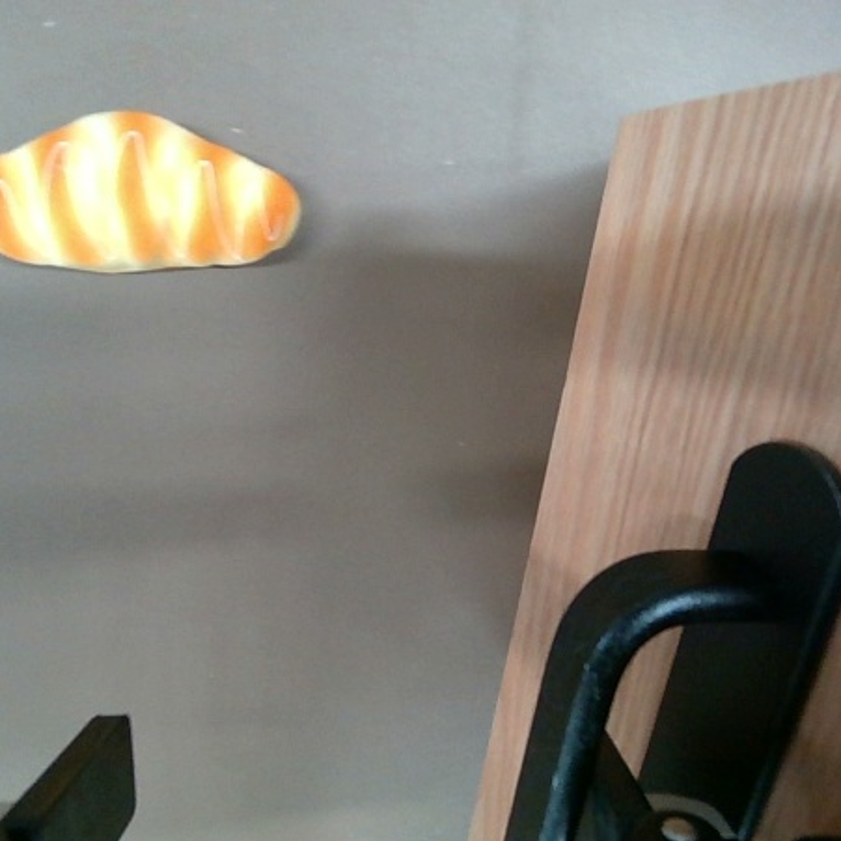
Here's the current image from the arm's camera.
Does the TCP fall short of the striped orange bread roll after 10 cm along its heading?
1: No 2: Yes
2

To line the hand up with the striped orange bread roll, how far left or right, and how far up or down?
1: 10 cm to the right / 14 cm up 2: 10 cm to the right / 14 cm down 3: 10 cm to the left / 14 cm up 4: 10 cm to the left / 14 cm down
3

